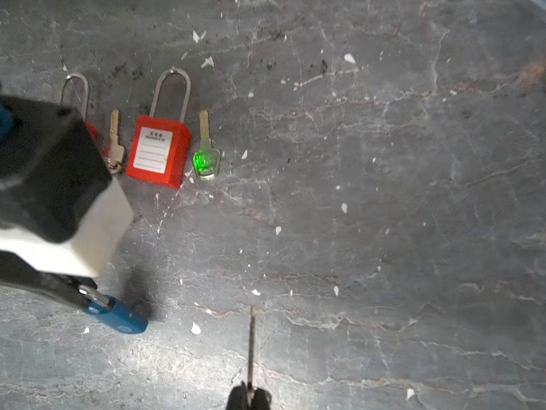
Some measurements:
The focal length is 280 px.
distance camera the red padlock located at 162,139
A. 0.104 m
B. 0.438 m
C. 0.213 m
C
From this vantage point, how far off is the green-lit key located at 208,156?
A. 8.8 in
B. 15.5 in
A
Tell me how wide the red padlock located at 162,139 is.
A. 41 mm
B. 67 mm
A
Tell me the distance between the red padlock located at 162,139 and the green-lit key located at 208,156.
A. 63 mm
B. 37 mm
B
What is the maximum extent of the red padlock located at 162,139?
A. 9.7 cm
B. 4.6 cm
A
